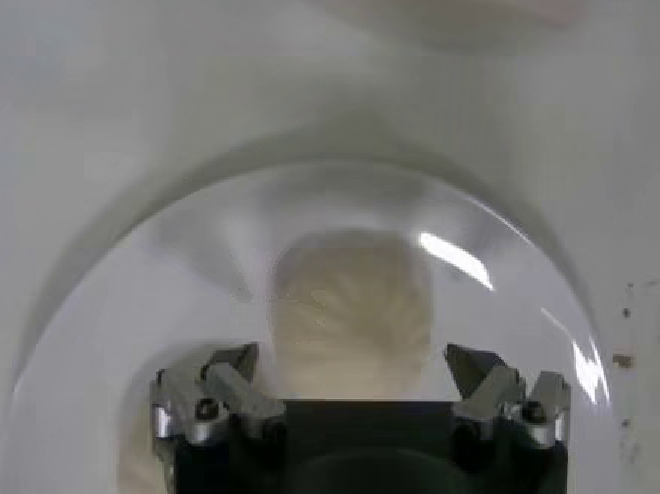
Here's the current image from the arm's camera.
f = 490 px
pixel x=33, y=179 camera depth = 240 mm
camera depth of pixel x=188, y=200 = 233 mm
camera depth of pixel x=566, y=74 = 289 mm
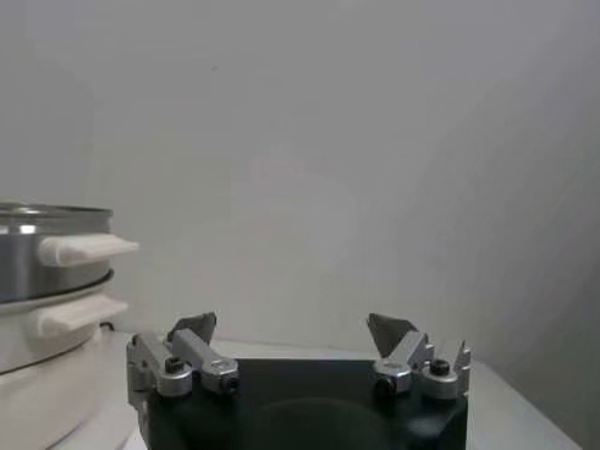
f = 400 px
pixel x=69, y=164 camera depth = 680 mm
camera depth of pixel x=202, y=240 = 679 mm
camera depth of pixel x=516, y=66 = 645 mm
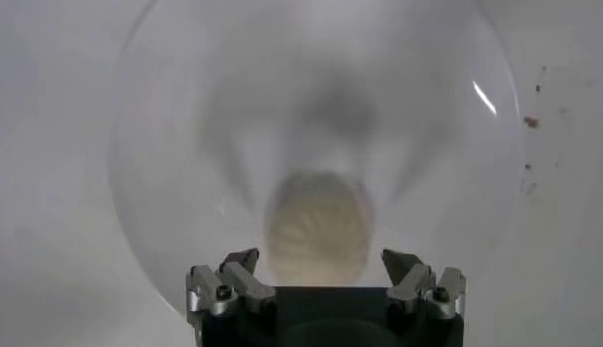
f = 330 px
pixel x=513, y=255 camera depth = 300 mm
camera depth of pixel x=458, y=28 = 251 mm
camera depth of pixel x=75, y=122 = 246 mm
